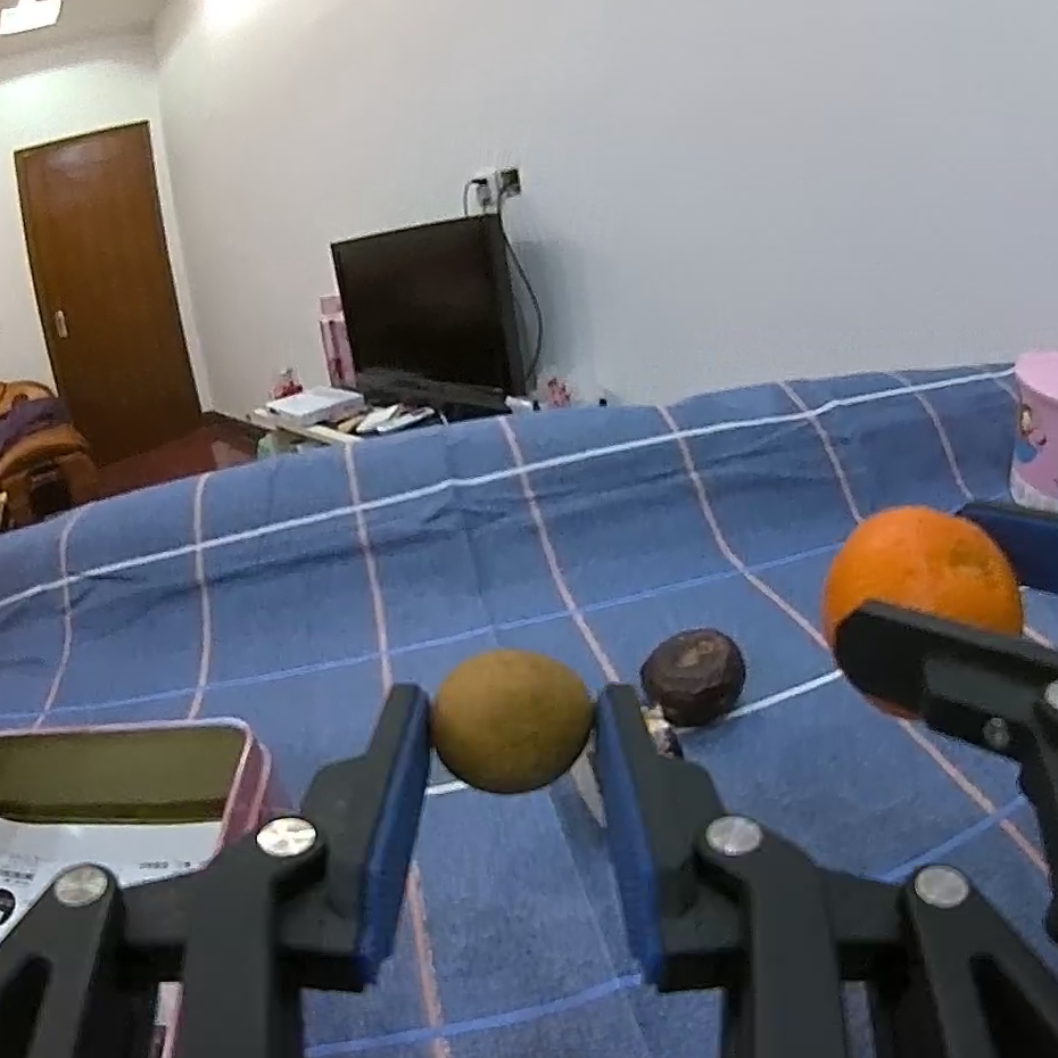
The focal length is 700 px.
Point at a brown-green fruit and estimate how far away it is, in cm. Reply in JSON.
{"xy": [509, 720], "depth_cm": 11.1}
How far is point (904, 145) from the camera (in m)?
0.84
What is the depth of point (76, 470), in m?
2.73
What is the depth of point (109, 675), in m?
0.30
